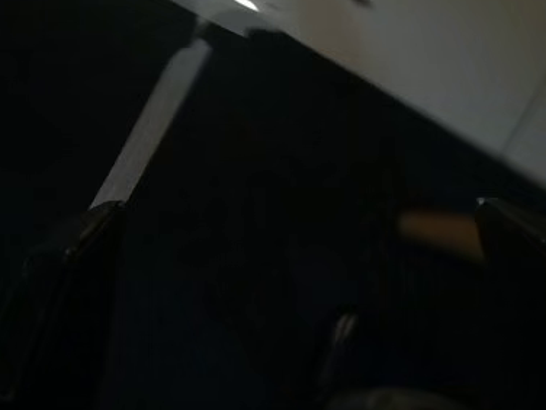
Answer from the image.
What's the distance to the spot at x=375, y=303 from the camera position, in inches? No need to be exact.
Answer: 24 inches
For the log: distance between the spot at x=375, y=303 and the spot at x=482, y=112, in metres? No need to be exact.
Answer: 0.23 metres
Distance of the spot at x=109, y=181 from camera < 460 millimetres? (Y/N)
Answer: N
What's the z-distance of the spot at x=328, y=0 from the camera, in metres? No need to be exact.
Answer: 0.63 metres
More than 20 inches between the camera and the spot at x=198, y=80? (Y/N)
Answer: Y
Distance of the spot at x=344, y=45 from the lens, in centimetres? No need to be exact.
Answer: 63 centimetres
